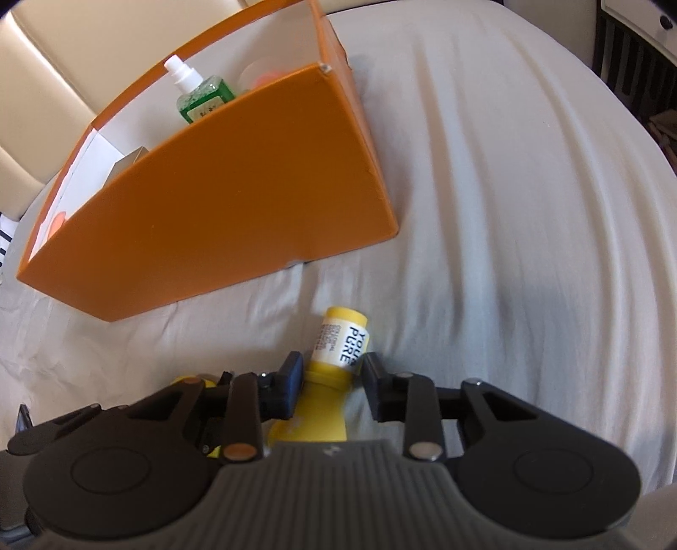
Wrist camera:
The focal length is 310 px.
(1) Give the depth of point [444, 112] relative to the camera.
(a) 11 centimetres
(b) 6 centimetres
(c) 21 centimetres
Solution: (c) 21 centimetres
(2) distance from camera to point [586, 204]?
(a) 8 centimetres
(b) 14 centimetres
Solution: (b) 14 centimetres
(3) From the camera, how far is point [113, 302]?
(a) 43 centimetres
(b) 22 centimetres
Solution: (b) 22 centimetres
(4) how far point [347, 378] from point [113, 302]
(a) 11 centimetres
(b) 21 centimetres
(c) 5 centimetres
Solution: (b) 21 centimetres
